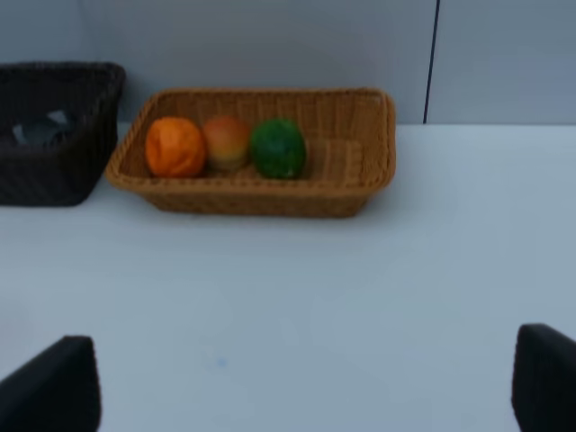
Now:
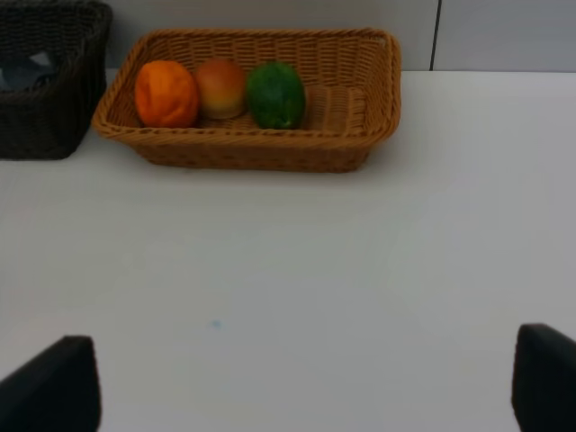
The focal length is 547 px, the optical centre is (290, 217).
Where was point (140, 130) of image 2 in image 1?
[151, 181]
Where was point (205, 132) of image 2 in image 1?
[212, 183]
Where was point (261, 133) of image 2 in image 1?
[264, 183]
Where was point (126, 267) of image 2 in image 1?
[134, 312]
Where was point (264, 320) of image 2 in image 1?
[267, 362]
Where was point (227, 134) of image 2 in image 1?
[232, 184]
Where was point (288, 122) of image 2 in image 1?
[290, 173]
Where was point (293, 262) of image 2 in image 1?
[296, 305]
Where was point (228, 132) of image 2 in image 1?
[233, 183]
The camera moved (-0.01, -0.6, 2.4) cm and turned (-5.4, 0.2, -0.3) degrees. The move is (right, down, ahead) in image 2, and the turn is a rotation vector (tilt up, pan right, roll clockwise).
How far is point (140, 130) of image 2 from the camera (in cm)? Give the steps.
In image 1: (151, 181)
Lens distortion: small
Without the rotation = (151, 181) rotated by (5.4, -0.2, 0.3) degrees = (148, 128)
Disparity in x = 148 − 140 = 8 px, too small to triangulate
Depth ≈ 51.6 cm
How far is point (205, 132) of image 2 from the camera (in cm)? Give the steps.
In image 1: (212, 183)
Lens distortion: small
Without the rotation = (212, 183) rotated by (5.4, -0.2, 0.3) degrees = (210, 130)
Disparity in x = 210 − 205 = 5 px, too small to triangulate
Depth ≈ 50.9 cm
